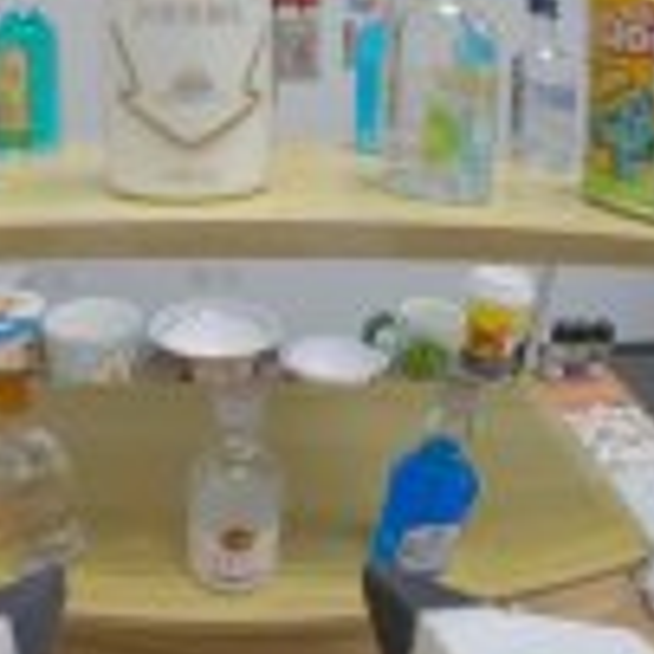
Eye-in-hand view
Question: Could you estimate how far the wooden two-level shelf seen at 255,216 is from the camera?
Answer: about 0.15m

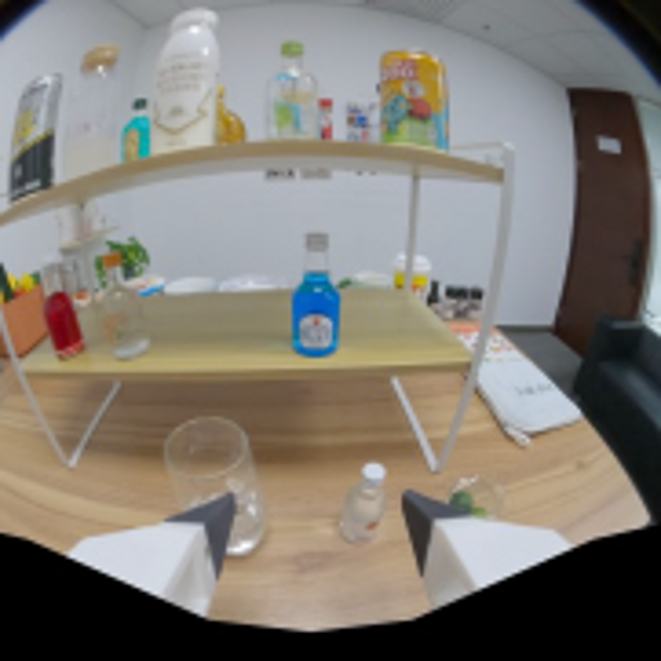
Question: Could you estimate how far the pale bottle seen at 286,89 is from the camera?
Answer: about 0.18m

